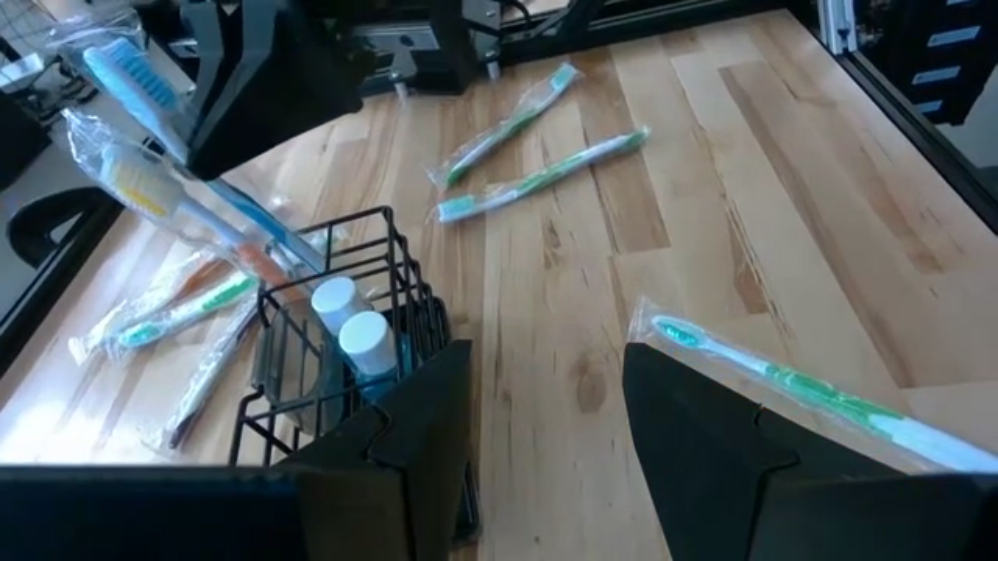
Along the gripper's pointing direction, would the blue-and-white tube lie beyond a 4.3 cm advance?
Options: No | Yes
Yes

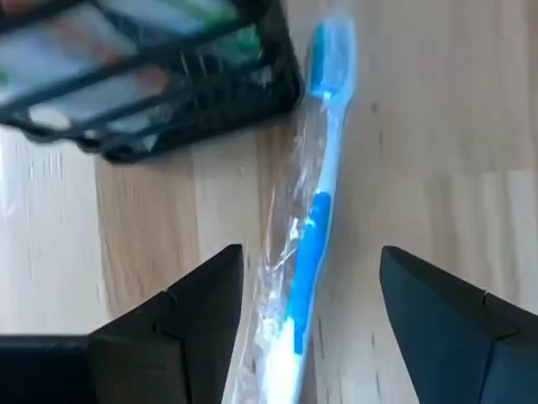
Along the gripper's pointing direction, would the blue-and-white toothbrush near (x=312, y=225) lie beyond a 1.7 cm advance?
Options: No | Yes
Yes

